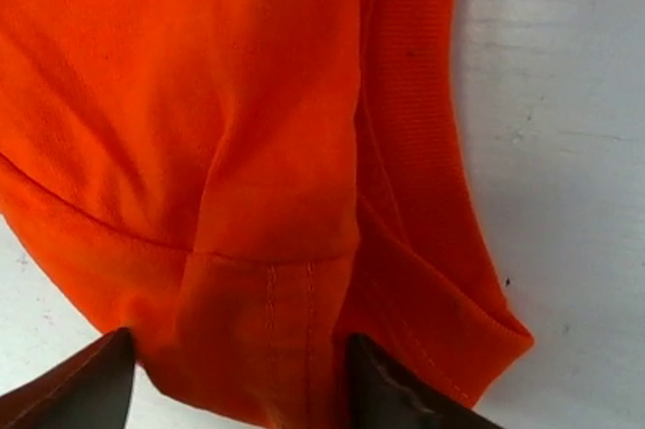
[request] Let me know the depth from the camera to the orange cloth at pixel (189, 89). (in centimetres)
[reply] 12.7 cm
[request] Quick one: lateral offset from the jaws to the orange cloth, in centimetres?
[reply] 0.9 cm to the left
